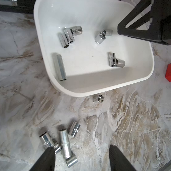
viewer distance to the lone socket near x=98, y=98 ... 22.6 cm
